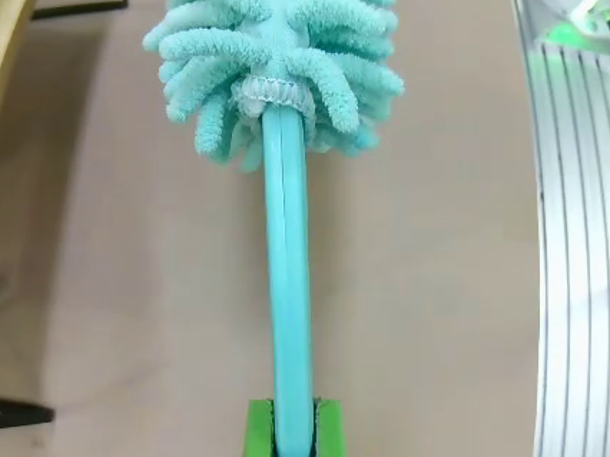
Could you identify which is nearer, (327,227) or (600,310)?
(327,227)

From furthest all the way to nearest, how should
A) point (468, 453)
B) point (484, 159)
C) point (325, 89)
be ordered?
point (484, 159), point (468, 453), point (325, 89)

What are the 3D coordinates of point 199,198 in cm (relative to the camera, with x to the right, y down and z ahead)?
(-8.6, -2.6, 42.3)

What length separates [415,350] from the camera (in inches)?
15.39

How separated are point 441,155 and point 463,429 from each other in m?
0.228

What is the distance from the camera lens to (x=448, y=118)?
1.471 feet

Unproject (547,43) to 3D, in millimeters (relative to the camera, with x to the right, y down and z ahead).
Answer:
(340, -266, 649)

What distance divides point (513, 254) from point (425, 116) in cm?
14.1

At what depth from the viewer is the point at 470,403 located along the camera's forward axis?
38.0cm

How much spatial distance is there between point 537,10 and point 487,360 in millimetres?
537

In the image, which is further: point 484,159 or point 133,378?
point 484,159

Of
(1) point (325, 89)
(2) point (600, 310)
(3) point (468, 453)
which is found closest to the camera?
(1) point (325, 89)

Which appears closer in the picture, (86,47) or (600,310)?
(86,47)

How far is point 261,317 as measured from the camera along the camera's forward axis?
1.301ft

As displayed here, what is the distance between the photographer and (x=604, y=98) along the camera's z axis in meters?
0.627

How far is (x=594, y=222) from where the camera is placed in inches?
22.66

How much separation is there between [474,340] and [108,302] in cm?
29.7

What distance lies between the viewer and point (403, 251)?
0.413 meters

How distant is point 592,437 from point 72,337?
554 millimetres

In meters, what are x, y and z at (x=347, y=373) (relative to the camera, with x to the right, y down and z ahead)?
(0.033, 0.110, 0.385)

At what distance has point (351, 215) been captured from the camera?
421mm

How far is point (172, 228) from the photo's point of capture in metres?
0.416
